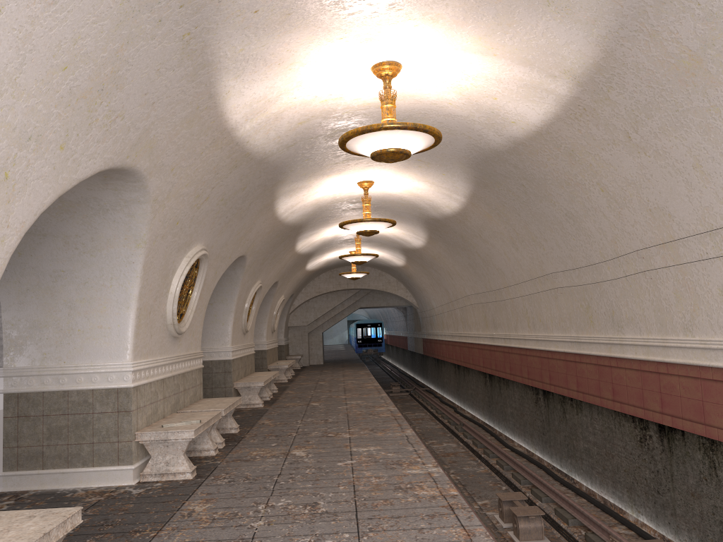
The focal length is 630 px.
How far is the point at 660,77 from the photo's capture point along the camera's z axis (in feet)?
15.7

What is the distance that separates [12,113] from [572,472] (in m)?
9.11

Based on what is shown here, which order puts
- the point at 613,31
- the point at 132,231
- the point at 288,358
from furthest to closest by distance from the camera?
the point at 288,358, the point at 132,231, the point at 613,31

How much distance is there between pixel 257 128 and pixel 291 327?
2040cm

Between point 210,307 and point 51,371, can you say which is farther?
point 210,307

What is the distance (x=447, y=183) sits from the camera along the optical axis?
33.2ft

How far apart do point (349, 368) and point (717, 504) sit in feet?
58.5

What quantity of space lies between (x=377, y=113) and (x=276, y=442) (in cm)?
448

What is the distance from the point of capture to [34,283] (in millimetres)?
6352

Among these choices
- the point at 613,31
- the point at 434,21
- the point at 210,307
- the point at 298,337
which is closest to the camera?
the point at 613,31

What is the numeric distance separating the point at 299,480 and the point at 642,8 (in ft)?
16.3

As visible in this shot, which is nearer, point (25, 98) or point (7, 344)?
point (25, 98)

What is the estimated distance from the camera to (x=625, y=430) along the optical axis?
7855 mm

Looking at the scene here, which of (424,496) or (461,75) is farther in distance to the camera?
(461,75)

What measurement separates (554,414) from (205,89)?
26.2 ft

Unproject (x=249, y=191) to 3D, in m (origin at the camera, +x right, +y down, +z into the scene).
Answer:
(-1.51, -1.07, 8.46)

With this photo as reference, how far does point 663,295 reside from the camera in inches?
257

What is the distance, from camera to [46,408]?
250 inches

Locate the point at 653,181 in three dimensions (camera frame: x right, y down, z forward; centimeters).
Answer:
(273, -84, 586)

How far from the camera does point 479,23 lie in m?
5.20

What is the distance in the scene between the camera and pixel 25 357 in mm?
6408

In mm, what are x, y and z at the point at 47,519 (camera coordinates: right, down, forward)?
(-1714, 1356, 3420)

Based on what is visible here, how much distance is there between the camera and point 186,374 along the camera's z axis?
8677mm
